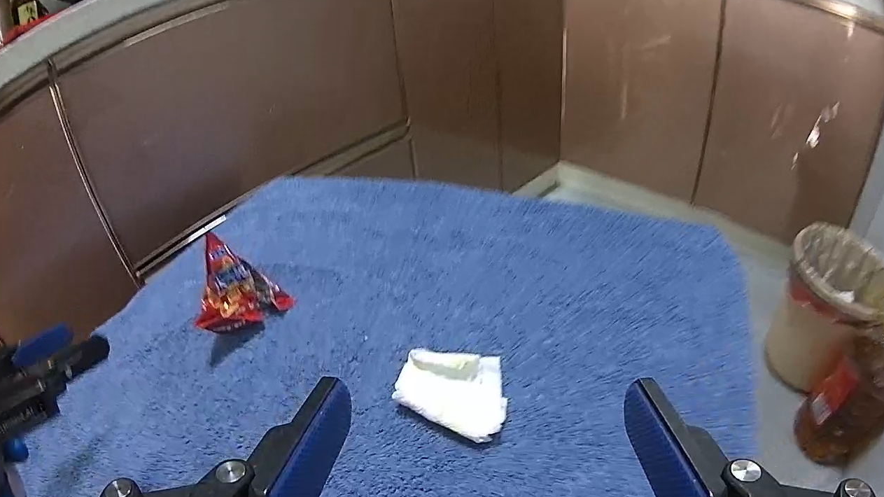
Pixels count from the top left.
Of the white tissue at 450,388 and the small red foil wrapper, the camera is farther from the small red foil wrapper.
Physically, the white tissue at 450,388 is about 0.073 m in length.
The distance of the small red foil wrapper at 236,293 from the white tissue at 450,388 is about 0.204 m.
